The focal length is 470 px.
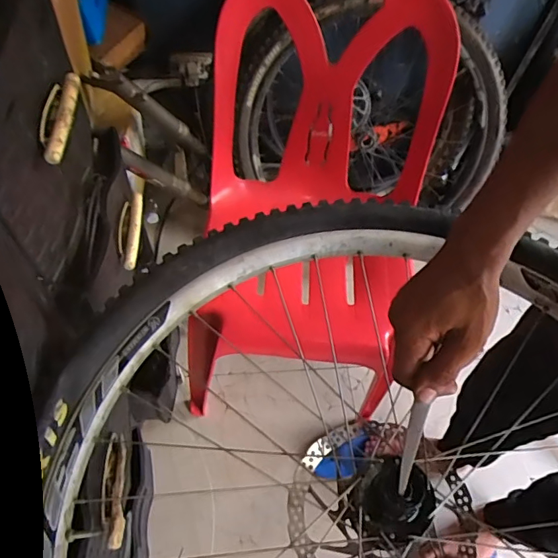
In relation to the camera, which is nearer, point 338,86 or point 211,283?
point 211,283

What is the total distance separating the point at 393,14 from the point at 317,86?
16.1 centimetres

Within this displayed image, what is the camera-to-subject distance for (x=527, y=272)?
0.52m

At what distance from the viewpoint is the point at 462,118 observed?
1.21 m

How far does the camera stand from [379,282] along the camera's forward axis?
31.47 inches

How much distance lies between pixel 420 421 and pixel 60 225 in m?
0.45

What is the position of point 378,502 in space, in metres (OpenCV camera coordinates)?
(0.082, 0.183, 0.386)

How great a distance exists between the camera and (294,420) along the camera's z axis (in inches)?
42.94

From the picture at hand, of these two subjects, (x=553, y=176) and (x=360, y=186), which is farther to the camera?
(x=360, y=186)

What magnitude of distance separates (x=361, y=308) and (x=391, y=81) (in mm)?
760

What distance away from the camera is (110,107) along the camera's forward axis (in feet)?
3.10

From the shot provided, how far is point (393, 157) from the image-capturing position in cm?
128.0

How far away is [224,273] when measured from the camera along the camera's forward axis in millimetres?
541

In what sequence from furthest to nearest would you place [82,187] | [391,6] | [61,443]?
[391,6] → [82,187] → [61,443]

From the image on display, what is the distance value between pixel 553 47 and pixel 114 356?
4.898 feet

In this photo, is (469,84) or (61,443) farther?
(469,84)

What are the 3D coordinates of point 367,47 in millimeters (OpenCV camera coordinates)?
(146, -384, 781)

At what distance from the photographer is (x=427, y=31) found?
2.598ft

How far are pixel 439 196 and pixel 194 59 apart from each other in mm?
805

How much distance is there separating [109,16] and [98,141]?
528 mm

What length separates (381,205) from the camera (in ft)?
1.87

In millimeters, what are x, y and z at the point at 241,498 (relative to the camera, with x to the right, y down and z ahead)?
(-85, 498, 1069)

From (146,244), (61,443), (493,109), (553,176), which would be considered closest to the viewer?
(553,176)
